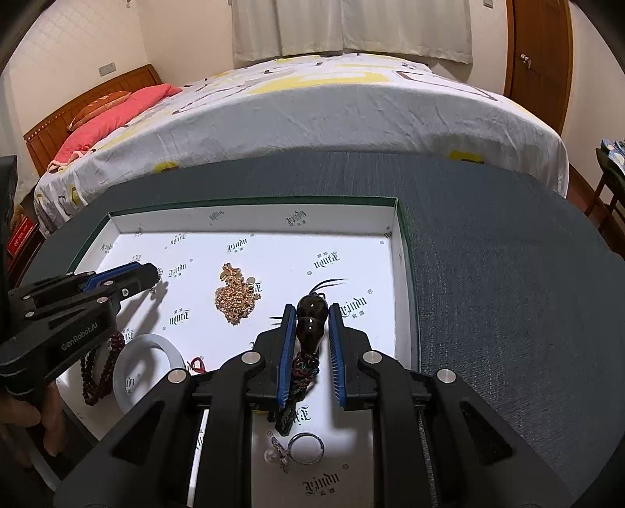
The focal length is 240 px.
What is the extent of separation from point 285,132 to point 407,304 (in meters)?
0.33

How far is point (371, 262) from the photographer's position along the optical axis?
0.17m

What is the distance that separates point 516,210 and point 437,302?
183 mm

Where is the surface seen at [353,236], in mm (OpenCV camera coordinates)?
(32, -12, 185)

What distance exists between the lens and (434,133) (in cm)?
30.3

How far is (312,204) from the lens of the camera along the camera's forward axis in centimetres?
17.4

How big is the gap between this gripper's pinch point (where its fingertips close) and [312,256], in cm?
5.8

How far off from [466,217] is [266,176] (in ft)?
0.80

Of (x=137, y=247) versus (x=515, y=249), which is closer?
(x=515, y=249)

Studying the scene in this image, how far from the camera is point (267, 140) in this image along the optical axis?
0.36 m

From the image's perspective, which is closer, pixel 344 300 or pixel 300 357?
pixel 300 357

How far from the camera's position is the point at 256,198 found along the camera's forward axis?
0.18m

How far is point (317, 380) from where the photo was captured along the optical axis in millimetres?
119

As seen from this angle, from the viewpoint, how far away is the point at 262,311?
153 millimetres

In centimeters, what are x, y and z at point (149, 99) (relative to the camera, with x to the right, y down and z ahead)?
(-95.1, -89.4, 94.9)

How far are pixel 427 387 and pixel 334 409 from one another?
0.06 m

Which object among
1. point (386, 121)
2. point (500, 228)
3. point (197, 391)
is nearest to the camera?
point (197, 391)

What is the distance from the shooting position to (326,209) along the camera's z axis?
17.5cm

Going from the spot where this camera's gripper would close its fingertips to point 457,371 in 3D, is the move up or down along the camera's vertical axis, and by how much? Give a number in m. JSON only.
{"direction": "down", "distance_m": 0.035}

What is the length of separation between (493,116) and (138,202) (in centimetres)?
59.8

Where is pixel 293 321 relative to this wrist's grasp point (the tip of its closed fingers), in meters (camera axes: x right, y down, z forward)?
(-0.010, -0.006, -0.025)

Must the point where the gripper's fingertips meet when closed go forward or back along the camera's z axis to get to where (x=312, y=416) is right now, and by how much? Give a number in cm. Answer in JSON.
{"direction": "back", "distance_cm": 2.4}

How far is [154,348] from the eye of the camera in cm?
13.8

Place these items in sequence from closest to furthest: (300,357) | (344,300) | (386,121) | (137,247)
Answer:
(300,357)
(344,300)
(137,247)
(386,121)

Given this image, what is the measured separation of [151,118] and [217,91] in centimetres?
24.4

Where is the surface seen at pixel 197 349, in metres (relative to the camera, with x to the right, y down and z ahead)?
(-0.077, 0.065, 0.137)

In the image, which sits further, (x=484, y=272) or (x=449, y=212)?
(x=449, y=212)
